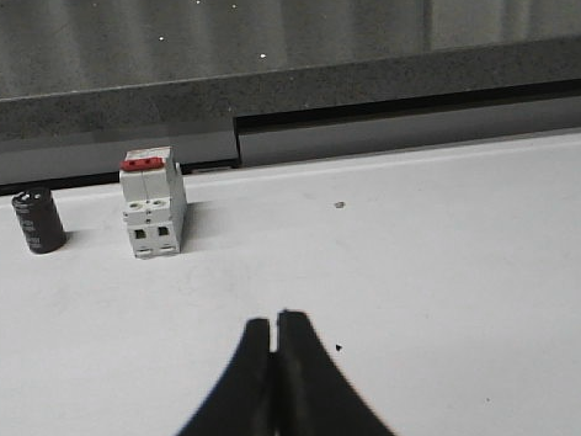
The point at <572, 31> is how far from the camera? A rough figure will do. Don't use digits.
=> five hundred forty-four millimetres
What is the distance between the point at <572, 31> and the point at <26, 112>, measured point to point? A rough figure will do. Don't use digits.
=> four hundred ninety-one millimetres
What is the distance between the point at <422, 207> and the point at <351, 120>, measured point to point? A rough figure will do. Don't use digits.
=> one hundred twenty-nine millimetres
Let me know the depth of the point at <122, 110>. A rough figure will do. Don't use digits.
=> five hundred forty millimetres
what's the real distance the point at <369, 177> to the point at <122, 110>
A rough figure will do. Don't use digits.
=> two hundred thirty-two millimetres
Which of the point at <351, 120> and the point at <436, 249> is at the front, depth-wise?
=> the point at <436, 249>
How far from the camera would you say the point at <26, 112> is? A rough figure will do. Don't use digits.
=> five hundred thirty-four millimetres
